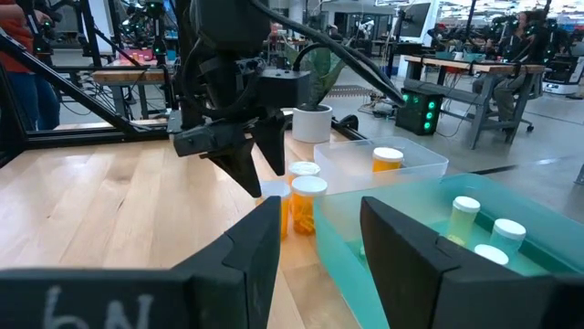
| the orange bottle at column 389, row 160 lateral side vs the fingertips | right |
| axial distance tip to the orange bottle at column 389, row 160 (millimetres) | 349 |
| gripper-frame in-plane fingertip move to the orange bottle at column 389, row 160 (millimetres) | 144 right / 104 down |
